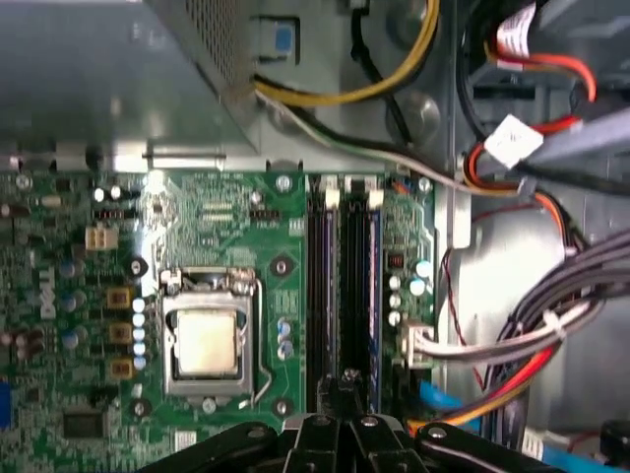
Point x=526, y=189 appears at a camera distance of 17 centimeters.
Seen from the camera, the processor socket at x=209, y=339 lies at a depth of 20 centimeters.
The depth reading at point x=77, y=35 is 7 centimeters.
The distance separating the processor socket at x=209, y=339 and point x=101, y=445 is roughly 8 centimeters.
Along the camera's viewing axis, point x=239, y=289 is 20 centimeters out.
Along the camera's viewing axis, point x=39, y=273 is 20 centimeters out.
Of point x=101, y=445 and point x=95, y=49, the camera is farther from point x=101, y=445.
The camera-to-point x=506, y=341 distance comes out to 16 centimeters.
